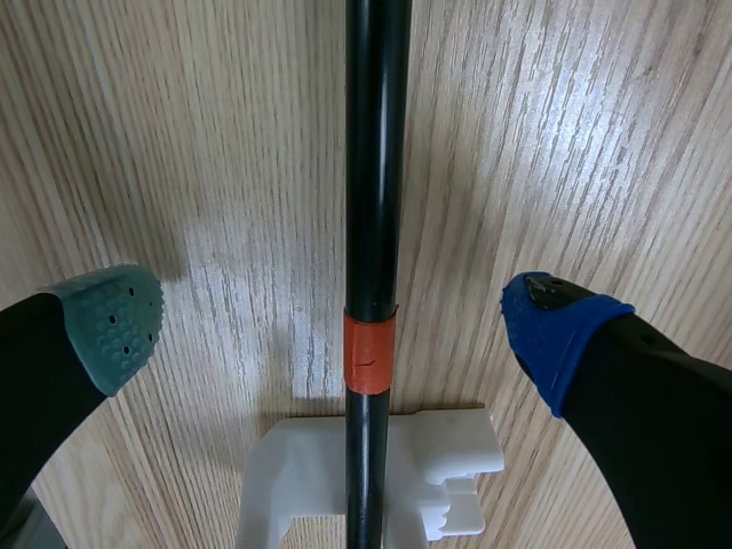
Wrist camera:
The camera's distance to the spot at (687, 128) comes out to 4.3 inches.
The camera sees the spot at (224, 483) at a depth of 6.8 inches.
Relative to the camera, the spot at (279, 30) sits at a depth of 3.6 inches.
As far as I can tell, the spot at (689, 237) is 5.0 inches from the camera.
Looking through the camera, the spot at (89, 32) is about 3.5 inches away.
